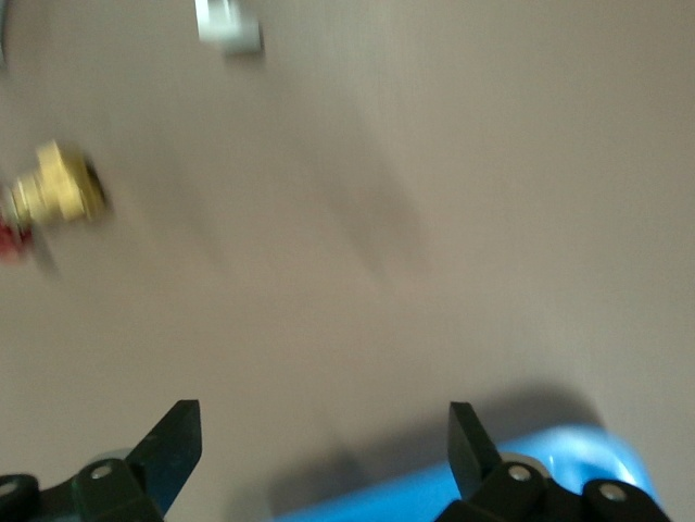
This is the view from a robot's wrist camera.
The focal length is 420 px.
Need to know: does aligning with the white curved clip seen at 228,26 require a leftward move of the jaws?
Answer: yes
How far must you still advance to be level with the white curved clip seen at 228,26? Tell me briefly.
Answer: 7.9 centimetres.
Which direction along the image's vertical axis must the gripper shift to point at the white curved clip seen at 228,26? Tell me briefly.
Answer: Up, toward the white curved clip seen at 228,26.
